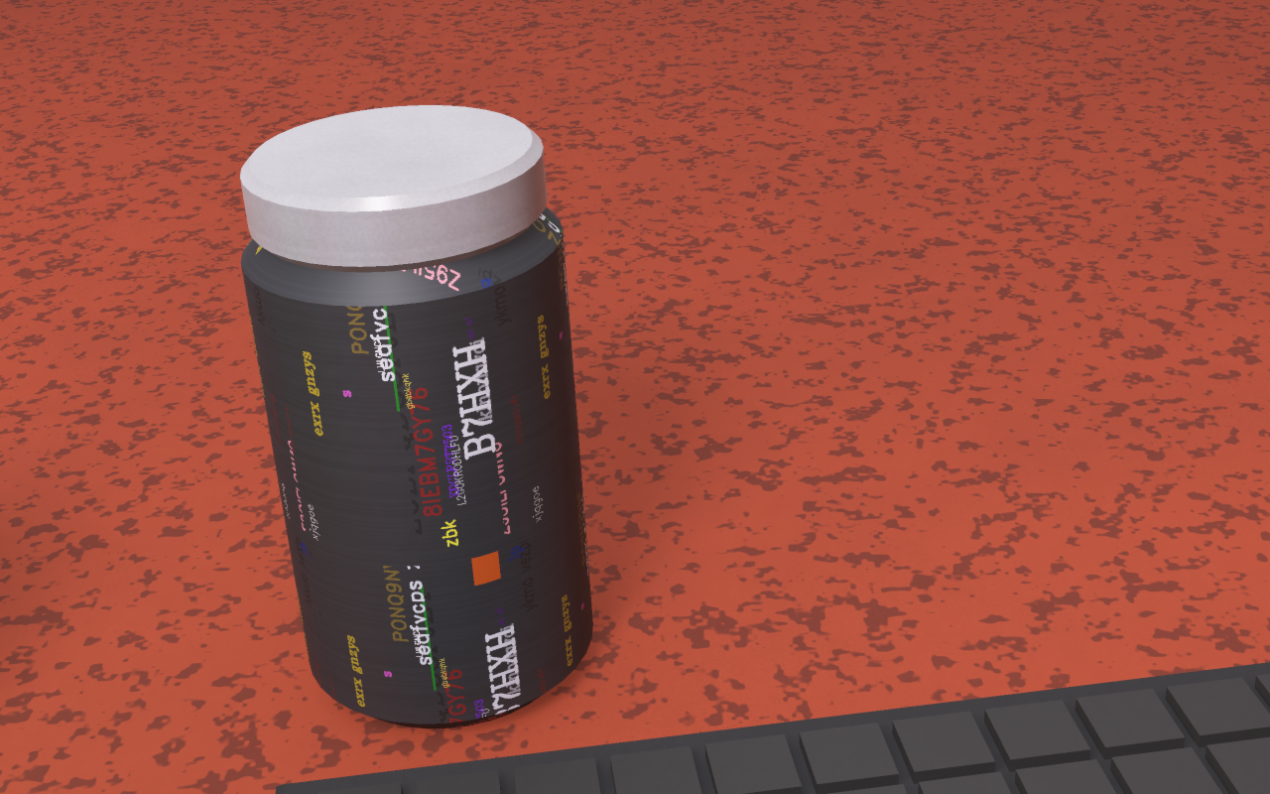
Can you tell if the spot at column 1051, row 716 is closer to the camera than the spot at column 1176, row 610? True or false?
True.
In this image, is the jar @ column 421, row 408 over 20 cm away from the camera? True or false?
True.
what depth is the spot at column 1134, row 267 at
Give it in cm. Leave out the unit.
57.6
I'd like the distance from the camera to the spot at column 1038, row 556. Give it in cm. Leave out the unit.
42.0
Which is closer: the spot at column 63, row 536, the spot at column 445, row 672?
spot at column 445, row 672
